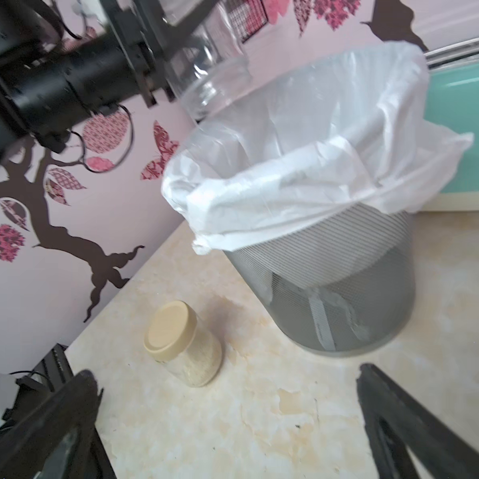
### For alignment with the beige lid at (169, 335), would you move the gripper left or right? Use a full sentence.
Relative to my fingers, the beige lid at (169, 335) is on my left.

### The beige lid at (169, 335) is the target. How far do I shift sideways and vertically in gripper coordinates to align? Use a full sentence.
It's 0.085 metres left and 0.207 metres down in the gripper's frame.

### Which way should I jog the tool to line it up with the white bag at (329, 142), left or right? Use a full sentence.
For alignment with the white bag at (329, 142), the direction of travel is right.

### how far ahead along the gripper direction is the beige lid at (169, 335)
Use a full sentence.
The fingertips would come level with the beige lid at (169, 335) after a forward move of 0.217 metres.

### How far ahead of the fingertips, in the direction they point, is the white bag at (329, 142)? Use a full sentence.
Along the gripper's pointing direction, the white bag at (329, 142) lies ahead of the fingertips by 0.122 metres.

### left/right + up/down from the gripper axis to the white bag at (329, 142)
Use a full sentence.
It's 0.066 metres right and 0.057 metres up in the gripper's frame.

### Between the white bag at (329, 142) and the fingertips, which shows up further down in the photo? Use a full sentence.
In the photo, the fingertips appear further down.

